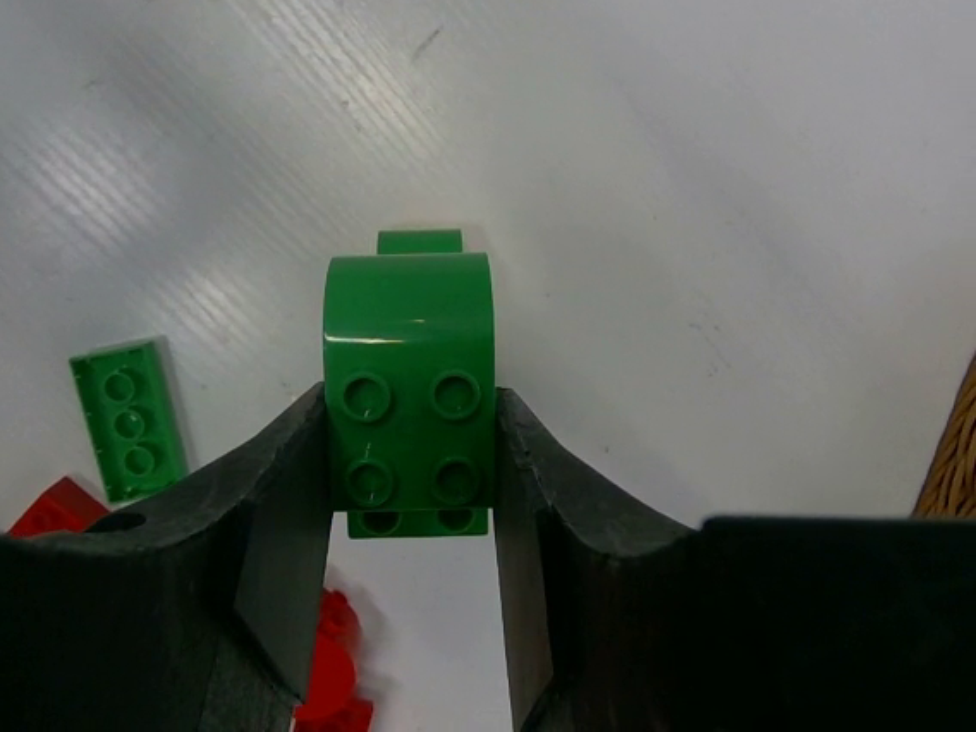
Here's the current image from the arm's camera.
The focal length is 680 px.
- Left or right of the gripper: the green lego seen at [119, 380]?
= left
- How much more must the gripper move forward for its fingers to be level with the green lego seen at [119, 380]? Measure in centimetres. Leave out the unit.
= 7.3
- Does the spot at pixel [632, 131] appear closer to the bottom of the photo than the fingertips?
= no
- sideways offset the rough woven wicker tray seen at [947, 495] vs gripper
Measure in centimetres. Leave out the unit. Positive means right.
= +22.6
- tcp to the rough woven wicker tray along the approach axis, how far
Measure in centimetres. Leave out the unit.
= 4.7
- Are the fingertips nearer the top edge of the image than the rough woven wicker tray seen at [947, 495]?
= yes
